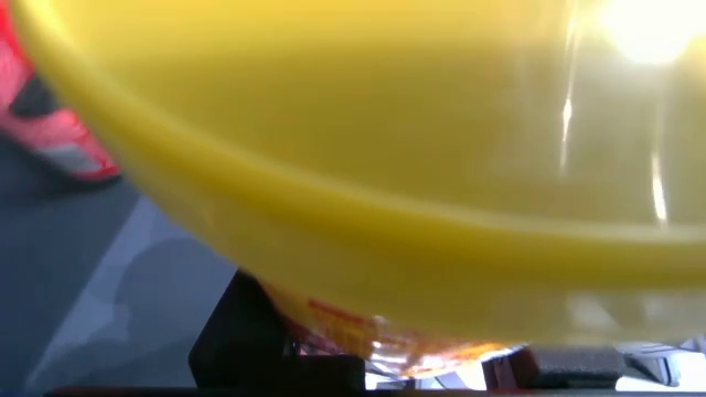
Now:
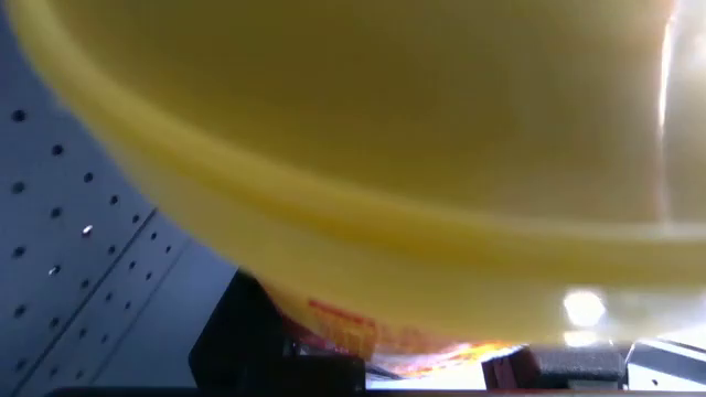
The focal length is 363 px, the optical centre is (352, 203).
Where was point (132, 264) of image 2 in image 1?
out of view
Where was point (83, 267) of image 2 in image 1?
out of view
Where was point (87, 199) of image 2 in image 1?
out of view
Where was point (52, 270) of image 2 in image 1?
out of view
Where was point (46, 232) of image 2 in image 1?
out of view
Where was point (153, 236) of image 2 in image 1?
out of view
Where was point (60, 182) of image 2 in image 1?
out of view
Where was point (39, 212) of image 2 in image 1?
out of view
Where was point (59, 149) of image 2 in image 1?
out of view
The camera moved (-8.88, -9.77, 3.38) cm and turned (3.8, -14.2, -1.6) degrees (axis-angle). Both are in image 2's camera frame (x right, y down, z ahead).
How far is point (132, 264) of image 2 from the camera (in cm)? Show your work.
Same point in image 1: out of view, so can't triangulate
Depth by eye ≈ 25.2 cm
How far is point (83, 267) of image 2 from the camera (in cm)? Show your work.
Same point in image 1: out of view, so can't triangulate
Depth by eye ≈ 21.2 cm
